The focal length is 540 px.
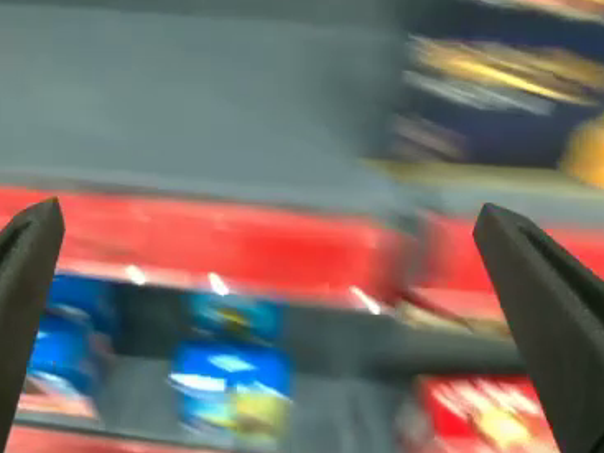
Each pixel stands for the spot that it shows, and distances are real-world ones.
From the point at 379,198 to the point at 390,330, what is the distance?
41.9 centimetres

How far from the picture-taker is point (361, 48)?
351 millimetres

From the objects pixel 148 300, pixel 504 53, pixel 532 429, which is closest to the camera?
pixel 504 53

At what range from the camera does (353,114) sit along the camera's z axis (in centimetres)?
31.1

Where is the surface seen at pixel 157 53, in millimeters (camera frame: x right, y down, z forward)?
(-91, -108, 326)

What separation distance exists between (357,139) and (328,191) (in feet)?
0.15

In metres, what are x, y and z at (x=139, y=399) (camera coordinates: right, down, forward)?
(-0.178, 0.190, 0.561)

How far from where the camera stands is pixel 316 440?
1.851 ft

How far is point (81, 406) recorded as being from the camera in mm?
457

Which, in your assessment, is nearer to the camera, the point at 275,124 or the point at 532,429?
the point at 275,124

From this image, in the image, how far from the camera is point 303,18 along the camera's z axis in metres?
0.36

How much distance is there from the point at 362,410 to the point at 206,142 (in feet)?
1.33

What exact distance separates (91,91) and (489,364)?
0.53 meters

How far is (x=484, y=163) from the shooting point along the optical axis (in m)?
0.26

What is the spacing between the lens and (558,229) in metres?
0.25

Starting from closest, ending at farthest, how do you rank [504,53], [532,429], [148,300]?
[504,53] → [532,429] → [148,300]

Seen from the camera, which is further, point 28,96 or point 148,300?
point 148,300

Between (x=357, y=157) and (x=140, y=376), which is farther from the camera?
(x=140, y=376)

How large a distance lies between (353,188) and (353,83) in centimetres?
9.4

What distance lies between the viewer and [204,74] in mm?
320

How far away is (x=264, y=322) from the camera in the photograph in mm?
549

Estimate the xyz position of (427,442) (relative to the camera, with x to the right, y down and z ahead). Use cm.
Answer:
(11.2, 19.6, 49.6)

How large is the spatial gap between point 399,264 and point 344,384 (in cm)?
38.2
